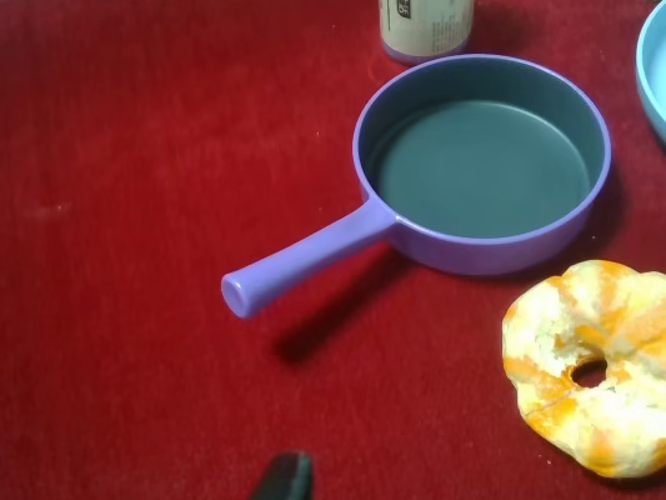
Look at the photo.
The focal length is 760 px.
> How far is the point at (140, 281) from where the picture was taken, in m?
Around 0.432 metres.
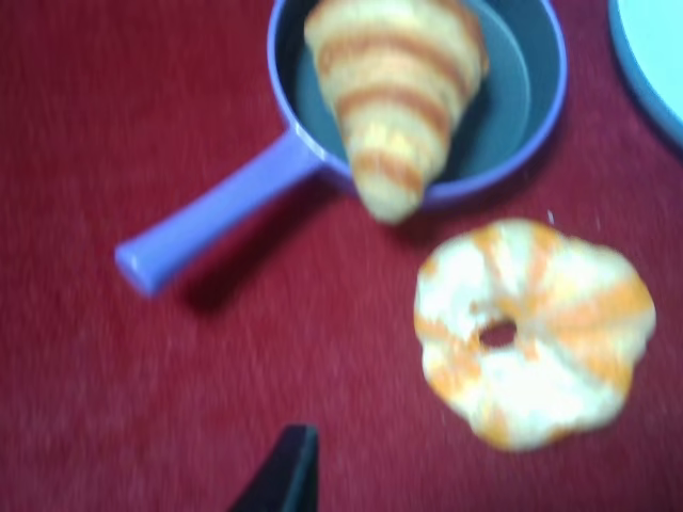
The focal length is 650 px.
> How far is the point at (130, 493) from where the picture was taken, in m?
Around 0.289 metres.
